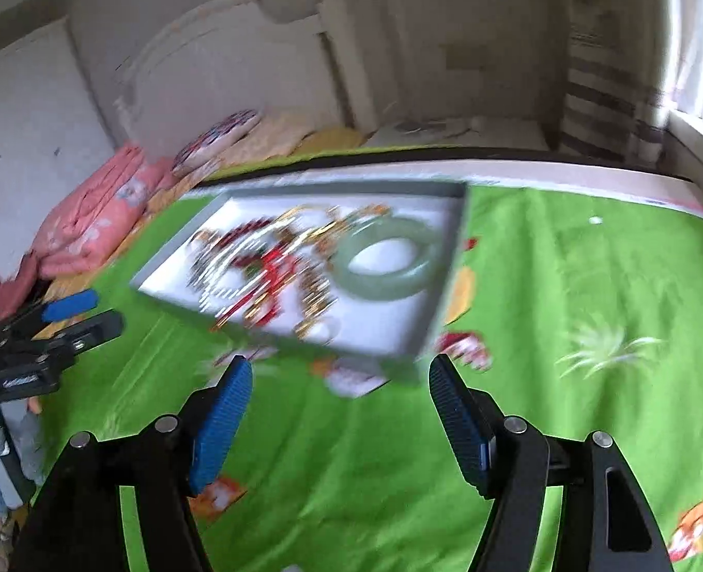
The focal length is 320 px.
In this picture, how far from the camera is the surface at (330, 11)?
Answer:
71.3 cm
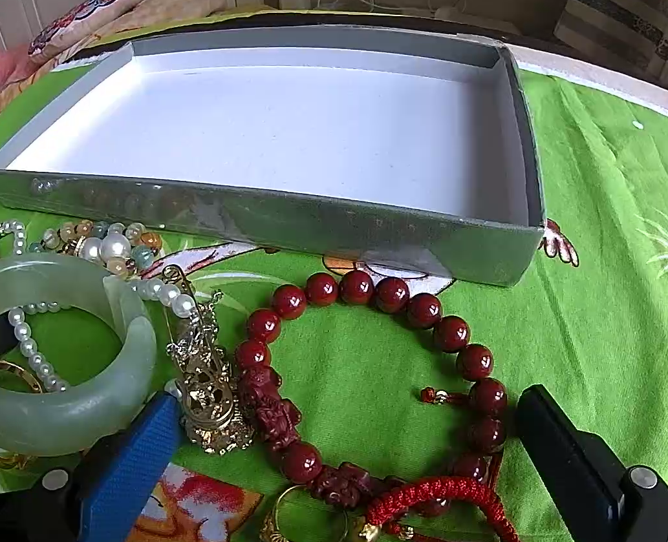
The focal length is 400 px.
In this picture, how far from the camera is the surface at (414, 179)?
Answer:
17.3 cm
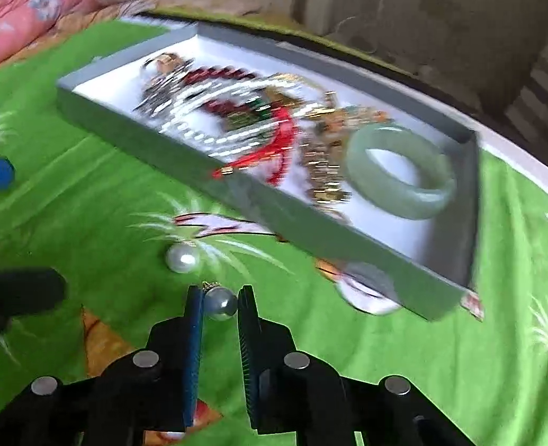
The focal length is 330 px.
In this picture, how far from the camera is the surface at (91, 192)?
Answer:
16.7 cm
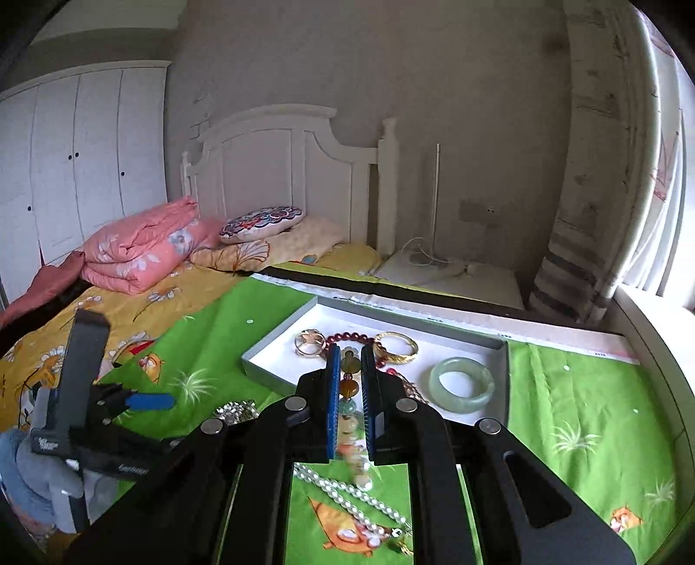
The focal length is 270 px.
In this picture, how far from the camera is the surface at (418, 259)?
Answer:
104.0 cm
